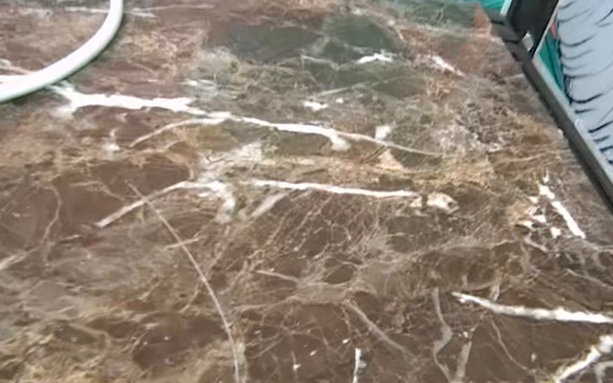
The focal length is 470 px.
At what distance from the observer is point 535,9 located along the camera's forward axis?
0.45 m

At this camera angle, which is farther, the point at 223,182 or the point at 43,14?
the point at 43,14

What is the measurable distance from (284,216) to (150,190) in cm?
6.1

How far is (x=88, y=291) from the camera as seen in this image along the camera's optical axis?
0.20 m

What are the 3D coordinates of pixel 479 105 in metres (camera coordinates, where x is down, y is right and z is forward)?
(-0.053, 0.116, 0.310)

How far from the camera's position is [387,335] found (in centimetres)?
18.8

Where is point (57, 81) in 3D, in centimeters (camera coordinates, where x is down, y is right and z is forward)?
(-4.9, -12.3, 27.8)

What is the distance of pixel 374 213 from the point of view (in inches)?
9.27

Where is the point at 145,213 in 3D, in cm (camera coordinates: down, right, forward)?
(1.1, -6.8, 22.4)

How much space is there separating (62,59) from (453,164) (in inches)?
8.66

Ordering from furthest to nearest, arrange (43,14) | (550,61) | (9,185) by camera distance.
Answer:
(550,61), (43,14), (9,185)

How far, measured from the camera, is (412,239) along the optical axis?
0.23 meters

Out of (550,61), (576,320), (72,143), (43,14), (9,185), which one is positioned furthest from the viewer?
(550,61)

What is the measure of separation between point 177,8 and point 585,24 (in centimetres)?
32.8

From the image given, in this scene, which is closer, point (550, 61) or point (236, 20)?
point (236, 20)

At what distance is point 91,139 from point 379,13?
0.739 ft

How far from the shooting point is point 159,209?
0.743 feet

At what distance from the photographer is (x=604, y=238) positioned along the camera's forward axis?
0.775ft

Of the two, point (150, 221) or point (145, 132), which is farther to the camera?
point (145, 132)

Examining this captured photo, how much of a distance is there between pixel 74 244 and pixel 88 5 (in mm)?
175

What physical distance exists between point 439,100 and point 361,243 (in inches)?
5.15

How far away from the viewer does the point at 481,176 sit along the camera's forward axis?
0.26 meters

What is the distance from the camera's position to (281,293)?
0.656ft
